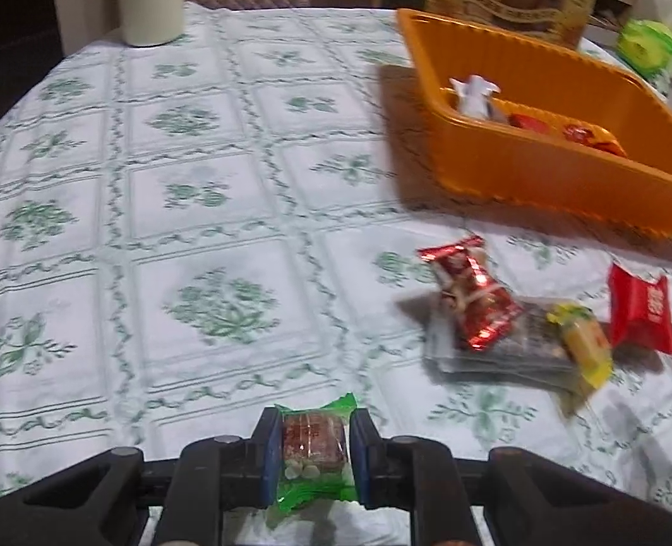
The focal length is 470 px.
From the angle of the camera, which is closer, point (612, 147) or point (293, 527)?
point (293, 527)

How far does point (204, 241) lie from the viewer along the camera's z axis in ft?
0.820

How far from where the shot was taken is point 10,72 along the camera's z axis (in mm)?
1829

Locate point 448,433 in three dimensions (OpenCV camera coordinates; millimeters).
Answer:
(50, 70, 196)

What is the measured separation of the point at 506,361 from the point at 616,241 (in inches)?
6.91

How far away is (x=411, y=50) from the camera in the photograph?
0.995ft

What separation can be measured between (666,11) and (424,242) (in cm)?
74.6

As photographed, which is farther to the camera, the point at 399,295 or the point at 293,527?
the point at 399,295

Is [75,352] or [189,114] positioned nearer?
[75,352]

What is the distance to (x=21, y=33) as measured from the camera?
2062mm

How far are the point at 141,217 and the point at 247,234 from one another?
0.212 feet

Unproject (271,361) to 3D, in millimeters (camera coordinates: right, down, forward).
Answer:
(-29, 40, 209)

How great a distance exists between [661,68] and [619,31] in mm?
849

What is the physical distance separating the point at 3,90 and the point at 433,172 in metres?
2.309

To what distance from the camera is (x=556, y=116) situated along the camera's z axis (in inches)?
16.60

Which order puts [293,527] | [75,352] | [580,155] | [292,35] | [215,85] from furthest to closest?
1. [292,35]
2. [215,85]
3. [580,155]
4. [75,352]
5. [293,527]

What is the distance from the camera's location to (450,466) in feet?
0.289

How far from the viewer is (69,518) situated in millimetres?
59

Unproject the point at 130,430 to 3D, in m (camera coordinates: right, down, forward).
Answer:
(-0.087, 0.065, 0.178)

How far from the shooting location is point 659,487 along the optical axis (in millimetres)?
185

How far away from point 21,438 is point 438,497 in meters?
0.183

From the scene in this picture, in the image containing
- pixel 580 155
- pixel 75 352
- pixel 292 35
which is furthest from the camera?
pixel 292 35

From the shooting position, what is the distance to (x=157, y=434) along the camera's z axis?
0.179 m
